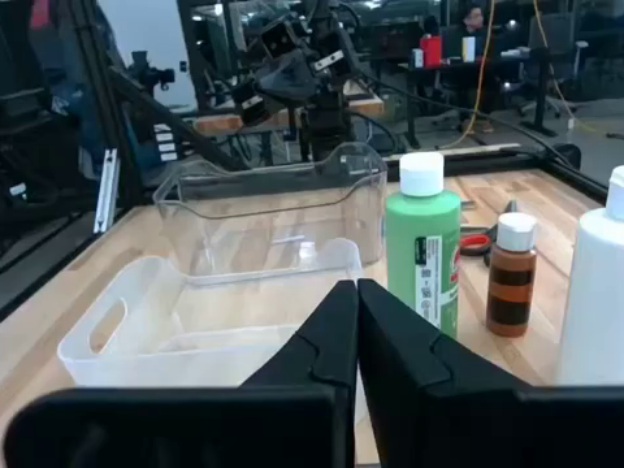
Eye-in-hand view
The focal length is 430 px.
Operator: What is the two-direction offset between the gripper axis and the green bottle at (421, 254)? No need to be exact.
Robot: The gripper should go 5 cm right and 5 cm down.
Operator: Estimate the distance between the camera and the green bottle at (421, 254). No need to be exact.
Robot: It's roughly 26 cm from the lens.
